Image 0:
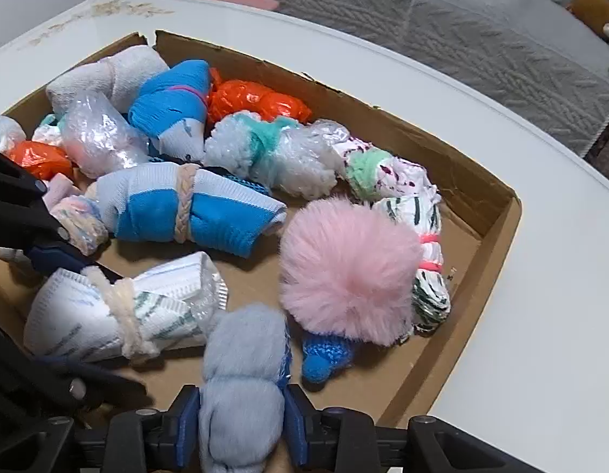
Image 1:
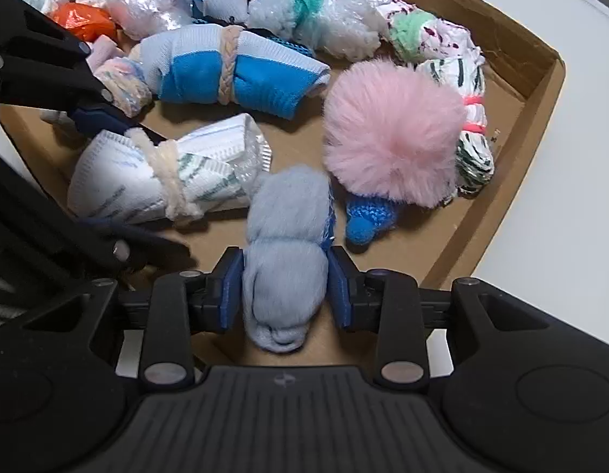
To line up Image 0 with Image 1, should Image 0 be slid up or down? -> up
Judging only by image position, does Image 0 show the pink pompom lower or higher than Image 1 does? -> lower
